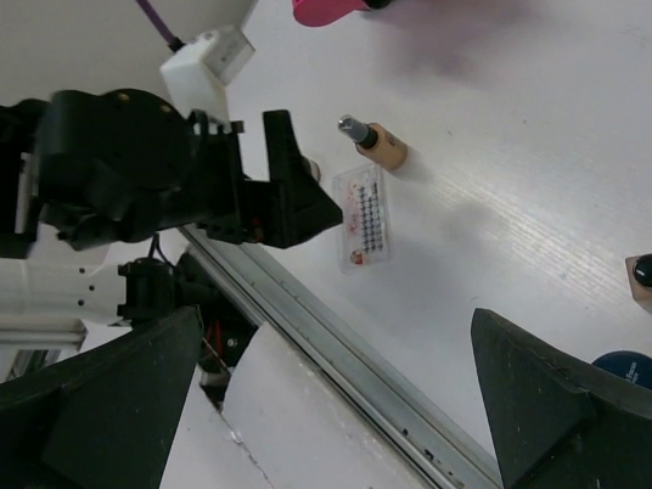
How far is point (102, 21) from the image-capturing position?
0.69m

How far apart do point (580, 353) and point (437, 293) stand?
0.473 ft

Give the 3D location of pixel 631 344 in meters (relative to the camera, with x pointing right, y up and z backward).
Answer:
(0.247, -0.081, -0.367)

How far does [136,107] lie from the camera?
0.842ft

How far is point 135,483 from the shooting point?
0.11 metres

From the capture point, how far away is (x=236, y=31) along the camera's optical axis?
1.122 feet

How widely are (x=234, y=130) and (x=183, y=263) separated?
0.43 meters

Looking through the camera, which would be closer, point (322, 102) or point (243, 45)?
point (243, 45)

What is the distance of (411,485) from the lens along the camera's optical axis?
17.82 inches

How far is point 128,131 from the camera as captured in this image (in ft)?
0.82

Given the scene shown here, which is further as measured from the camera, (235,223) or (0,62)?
(0,62)

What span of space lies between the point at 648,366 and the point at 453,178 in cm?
24.8

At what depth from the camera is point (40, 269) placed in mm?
503

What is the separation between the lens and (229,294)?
0.67 m

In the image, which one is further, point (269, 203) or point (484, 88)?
point (484, 88)

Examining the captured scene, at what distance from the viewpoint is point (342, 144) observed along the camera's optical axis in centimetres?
59.5

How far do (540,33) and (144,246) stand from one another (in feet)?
2.16

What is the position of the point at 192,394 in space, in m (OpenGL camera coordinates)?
(-0.190, -0.215, -0.685)

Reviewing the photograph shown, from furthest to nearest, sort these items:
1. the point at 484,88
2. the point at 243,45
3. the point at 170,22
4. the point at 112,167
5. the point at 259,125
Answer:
the point at 170,22
the point at 259,125
the point at 484,88
the point at 243,45
the point at 112,167

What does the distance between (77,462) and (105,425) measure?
0.01 meters

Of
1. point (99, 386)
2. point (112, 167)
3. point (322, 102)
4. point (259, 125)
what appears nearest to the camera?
point (99, 386)

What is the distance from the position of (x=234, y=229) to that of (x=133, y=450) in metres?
0.26

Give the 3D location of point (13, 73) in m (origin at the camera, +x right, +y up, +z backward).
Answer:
(-0.416, 0.228, -0.660)
